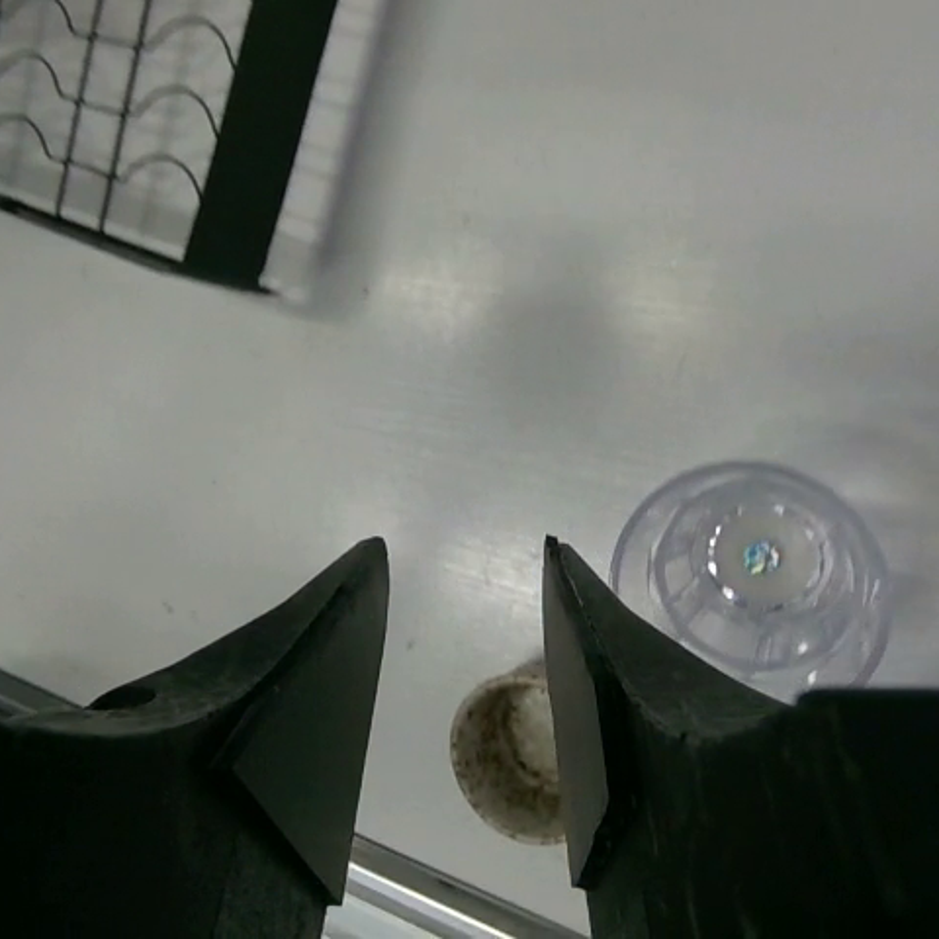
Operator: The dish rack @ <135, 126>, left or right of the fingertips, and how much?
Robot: 19.4 cm left
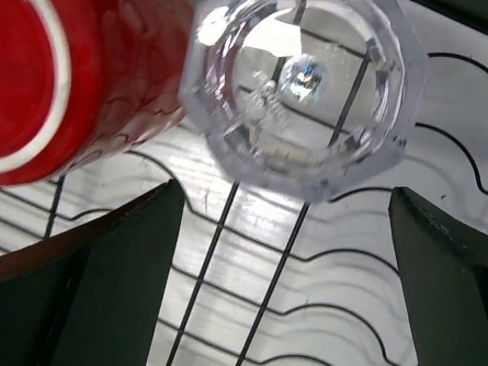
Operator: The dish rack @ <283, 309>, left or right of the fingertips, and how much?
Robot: 0.4 cm left
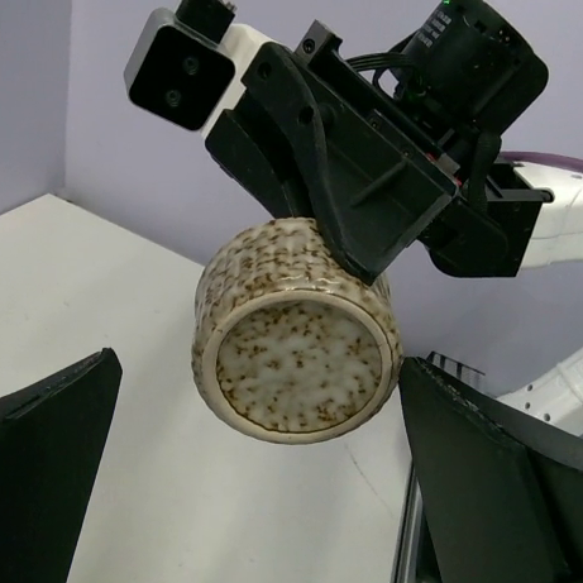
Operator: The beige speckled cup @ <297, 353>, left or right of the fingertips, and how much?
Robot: 1.2 cm right
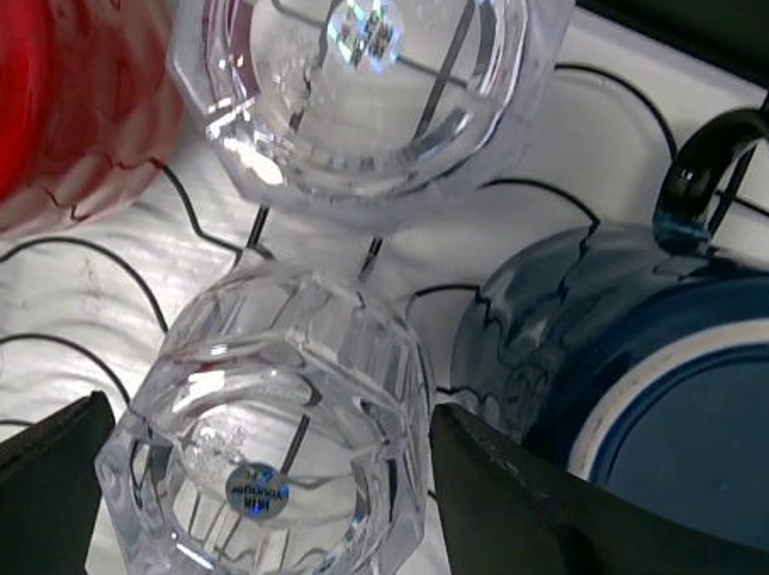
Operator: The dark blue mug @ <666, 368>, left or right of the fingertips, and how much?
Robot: 7.3 cm right
